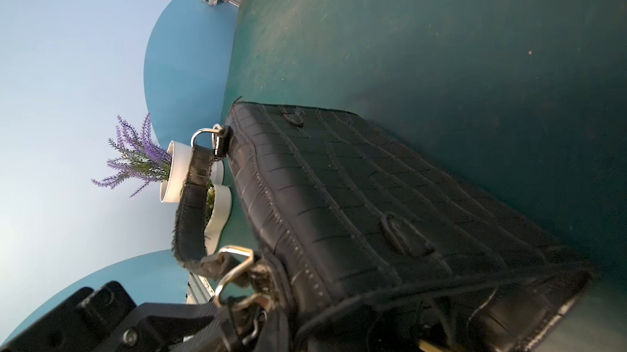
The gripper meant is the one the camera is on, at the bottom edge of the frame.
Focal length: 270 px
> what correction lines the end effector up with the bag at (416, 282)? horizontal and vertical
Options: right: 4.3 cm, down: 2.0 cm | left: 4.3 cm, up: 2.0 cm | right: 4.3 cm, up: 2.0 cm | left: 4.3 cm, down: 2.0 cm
right: 4.3 cm, up: 2.0 cm
